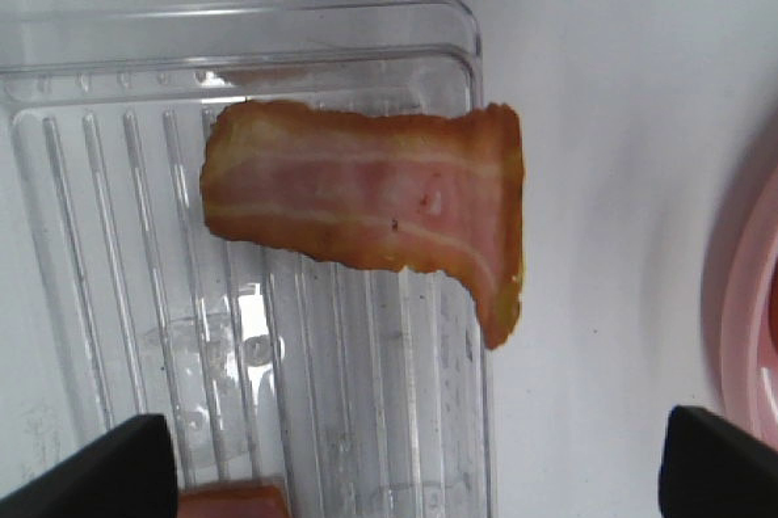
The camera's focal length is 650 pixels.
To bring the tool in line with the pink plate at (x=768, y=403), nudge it right.
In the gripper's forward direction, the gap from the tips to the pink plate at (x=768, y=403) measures 102mm.
